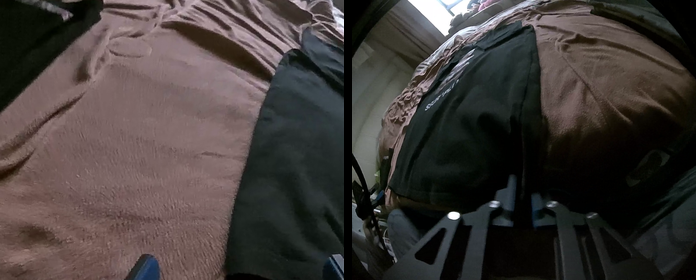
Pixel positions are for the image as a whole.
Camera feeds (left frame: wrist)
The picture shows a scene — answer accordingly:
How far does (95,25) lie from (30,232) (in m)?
0.267

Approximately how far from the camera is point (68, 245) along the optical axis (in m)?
0.126

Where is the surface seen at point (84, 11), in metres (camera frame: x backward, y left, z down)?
(-0.267, 0.109, -0.150)

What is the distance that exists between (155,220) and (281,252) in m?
0.086

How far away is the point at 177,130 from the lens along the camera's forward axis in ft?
0.724

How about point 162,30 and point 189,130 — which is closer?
point 189,130

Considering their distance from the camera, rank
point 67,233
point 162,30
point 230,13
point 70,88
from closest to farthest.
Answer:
1. point 67,233
2. point 70,88
3. point 162,30
4. point 230,13

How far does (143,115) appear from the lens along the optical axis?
221 mm

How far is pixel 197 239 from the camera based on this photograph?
155 mm

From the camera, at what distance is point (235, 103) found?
273 millimetres

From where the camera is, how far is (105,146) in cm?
18.6

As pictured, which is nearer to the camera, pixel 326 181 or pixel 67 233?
pixel 67 233

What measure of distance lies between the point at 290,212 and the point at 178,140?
0.107 meters

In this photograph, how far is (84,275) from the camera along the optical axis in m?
0.117

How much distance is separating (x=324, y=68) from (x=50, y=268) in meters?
0.531

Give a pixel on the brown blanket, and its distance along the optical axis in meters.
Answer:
(119, 156), 0.184 meters

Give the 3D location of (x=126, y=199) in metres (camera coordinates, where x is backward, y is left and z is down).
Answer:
(-0.162, 0.030, 0.037)

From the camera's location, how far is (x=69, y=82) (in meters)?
0.216
